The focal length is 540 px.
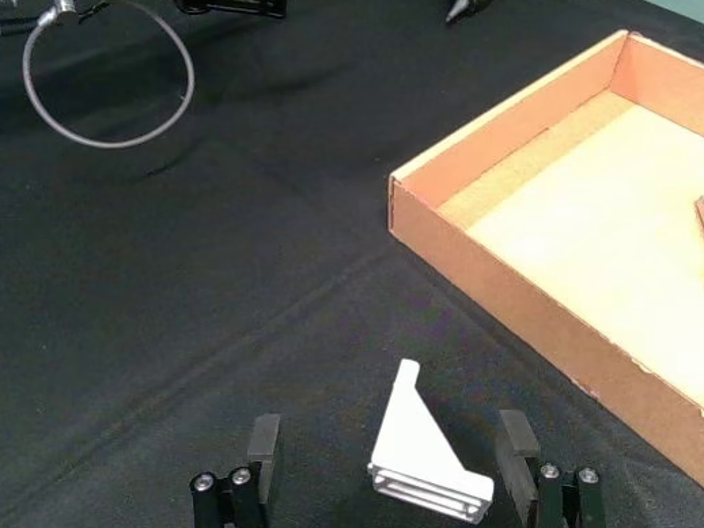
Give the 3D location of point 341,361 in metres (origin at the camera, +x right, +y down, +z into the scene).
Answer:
(-0.004, 0.043, 0.235)

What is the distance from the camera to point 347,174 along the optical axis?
30.7 cm

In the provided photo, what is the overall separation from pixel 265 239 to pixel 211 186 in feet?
0.173

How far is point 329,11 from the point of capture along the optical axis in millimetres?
422

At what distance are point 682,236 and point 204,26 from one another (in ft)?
1.175

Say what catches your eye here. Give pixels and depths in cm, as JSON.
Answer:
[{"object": "angle iron", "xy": [426, 454], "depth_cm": 17.6}]

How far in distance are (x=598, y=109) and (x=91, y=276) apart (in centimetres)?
31.6

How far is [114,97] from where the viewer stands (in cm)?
35.2

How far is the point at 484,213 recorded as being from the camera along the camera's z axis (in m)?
0.285

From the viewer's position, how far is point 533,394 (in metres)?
0.225

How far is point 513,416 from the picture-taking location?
0.542 ft

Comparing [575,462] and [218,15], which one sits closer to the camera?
[575,462]

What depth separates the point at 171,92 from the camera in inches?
13.97

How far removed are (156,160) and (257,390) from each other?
16.3cm

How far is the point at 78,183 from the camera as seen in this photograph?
0.303 metres

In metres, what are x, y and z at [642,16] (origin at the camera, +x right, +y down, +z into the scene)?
(0.227, -0.194, 0.410)

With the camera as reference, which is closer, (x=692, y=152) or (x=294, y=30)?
(x=692, y=152)

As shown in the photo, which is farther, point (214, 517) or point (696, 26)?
point (696, 26)
